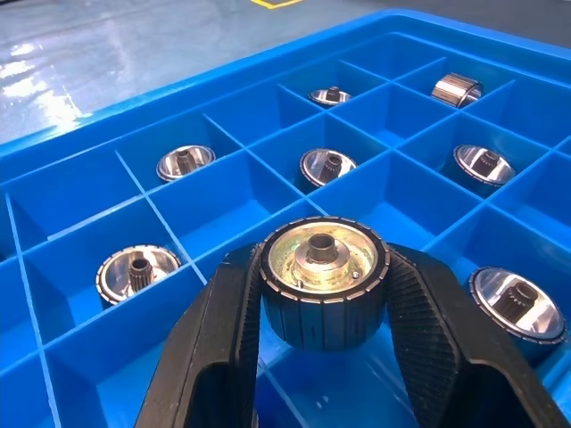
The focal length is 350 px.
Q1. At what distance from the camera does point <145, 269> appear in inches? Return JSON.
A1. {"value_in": 5.9}

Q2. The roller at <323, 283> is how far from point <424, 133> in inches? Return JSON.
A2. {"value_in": 5.3}

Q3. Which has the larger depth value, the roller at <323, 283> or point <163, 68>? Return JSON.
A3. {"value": "point <163, 68>"}

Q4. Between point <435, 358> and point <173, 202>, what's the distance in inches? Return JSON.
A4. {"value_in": 5.5}

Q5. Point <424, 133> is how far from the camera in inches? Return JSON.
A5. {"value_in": 7.3}

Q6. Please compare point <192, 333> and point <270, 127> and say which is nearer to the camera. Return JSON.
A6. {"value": "point <192, 333>"}

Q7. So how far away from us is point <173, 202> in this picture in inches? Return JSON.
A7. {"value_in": 6.9}

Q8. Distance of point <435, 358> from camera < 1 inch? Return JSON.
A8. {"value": false}

